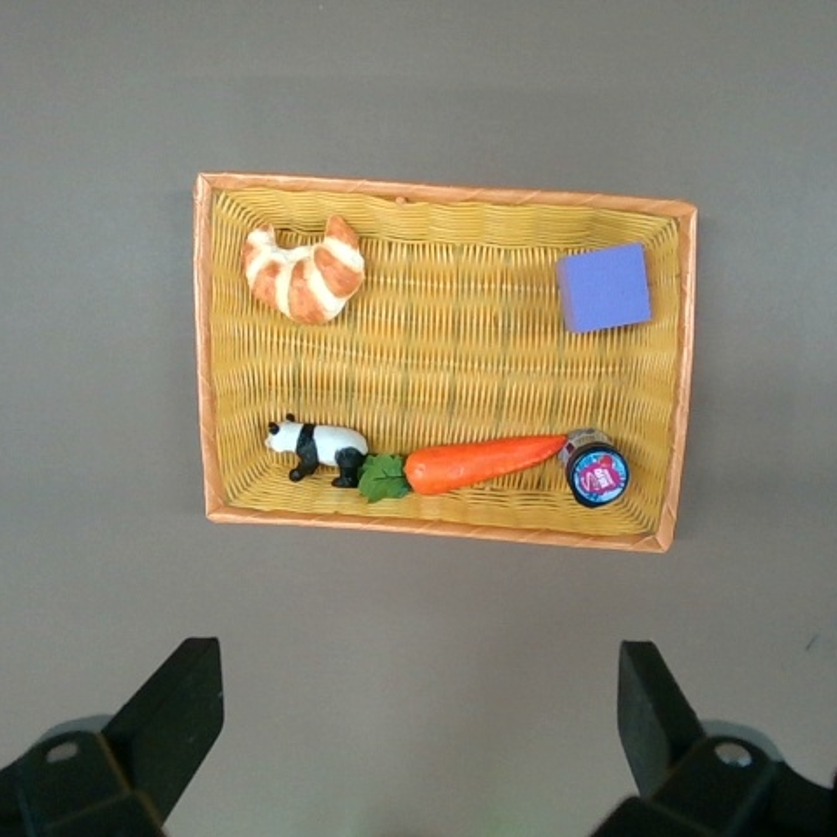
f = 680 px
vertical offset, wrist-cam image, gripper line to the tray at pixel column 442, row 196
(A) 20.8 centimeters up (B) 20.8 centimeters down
(A) 20.8 centimeters up
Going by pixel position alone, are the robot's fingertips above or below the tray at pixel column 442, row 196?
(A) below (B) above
(A) below
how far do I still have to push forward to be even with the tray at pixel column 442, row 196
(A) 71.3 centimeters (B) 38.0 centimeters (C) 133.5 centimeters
(B) 38.0 centimeters
